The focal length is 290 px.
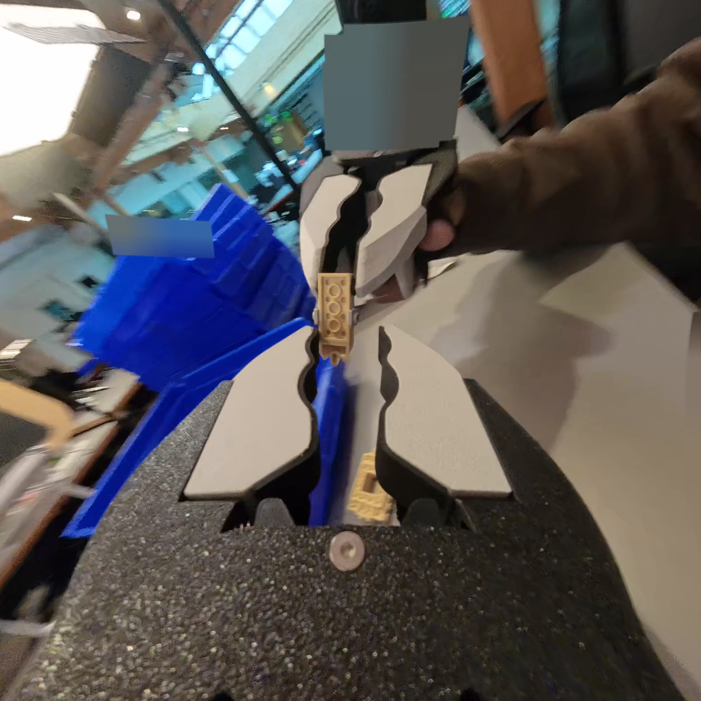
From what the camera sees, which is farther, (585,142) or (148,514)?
(585,142)

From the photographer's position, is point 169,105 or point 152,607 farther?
point 169,105

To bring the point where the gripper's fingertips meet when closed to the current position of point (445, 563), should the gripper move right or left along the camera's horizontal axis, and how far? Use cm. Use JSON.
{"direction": "right", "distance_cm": 1.6}

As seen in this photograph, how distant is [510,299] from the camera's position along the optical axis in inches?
12.41

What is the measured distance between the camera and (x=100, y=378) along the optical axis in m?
3.226

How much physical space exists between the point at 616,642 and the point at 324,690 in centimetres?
4.3

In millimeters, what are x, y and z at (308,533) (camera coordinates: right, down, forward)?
(-7, 32, 52)

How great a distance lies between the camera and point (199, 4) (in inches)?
168.03

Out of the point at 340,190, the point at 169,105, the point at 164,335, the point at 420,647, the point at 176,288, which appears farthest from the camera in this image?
the point at 169,105

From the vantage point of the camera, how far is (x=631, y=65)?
1.747 feet

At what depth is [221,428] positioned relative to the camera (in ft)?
0.254

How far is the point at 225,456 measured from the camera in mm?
70

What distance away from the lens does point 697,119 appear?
0.226 metres

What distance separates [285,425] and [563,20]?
1748 mm

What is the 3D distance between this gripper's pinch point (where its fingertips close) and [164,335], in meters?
0.383

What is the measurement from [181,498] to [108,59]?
79.6cm

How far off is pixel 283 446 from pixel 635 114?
1.214 feet

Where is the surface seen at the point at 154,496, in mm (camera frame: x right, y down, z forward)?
(-41, 31, 62)

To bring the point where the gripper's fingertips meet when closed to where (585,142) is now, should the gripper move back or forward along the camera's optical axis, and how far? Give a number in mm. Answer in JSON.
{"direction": "forward", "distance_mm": 104}

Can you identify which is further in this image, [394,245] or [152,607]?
[394,245]

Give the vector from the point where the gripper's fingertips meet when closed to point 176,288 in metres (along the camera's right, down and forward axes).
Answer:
(-0.211, -0.066, 0.215)

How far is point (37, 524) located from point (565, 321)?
178.0 centimetres

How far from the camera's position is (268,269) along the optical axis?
0.462 m

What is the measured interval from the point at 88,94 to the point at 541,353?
2.848 ft

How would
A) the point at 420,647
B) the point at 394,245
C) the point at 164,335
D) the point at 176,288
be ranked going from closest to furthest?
the point at 420,647
the point at 394,245
the point at 176,288
the point at 164,335

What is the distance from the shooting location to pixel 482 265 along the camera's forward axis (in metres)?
0.380

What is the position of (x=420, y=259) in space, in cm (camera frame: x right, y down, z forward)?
(4.7, -6.0, 19.5)
